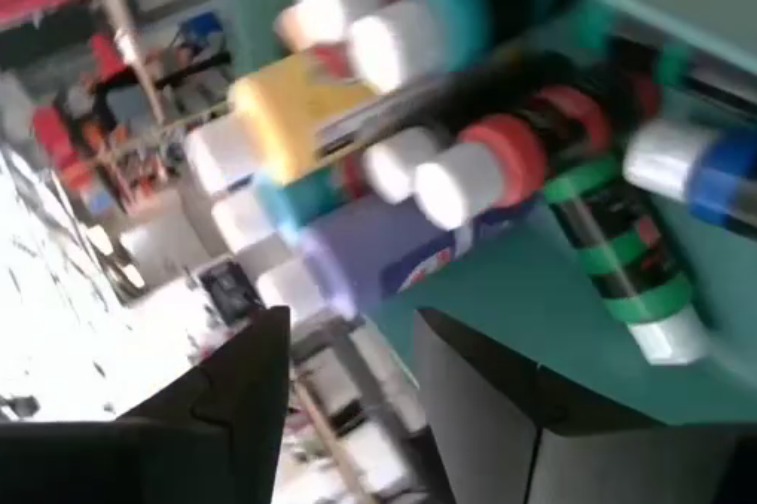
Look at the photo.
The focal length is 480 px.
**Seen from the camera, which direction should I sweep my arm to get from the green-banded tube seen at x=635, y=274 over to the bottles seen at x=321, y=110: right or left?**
left

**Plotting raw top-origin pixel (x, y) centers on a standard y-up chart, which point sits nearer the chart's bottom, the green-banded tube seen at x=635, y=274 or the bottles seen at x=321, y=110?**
the bottles

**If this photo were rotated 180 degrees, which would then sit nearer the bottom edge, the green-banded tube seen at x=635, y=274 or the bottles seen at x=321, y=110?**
the bottles

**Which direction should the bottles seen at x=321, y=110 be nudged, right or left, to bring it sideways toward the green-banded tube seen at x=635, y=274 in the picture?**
right

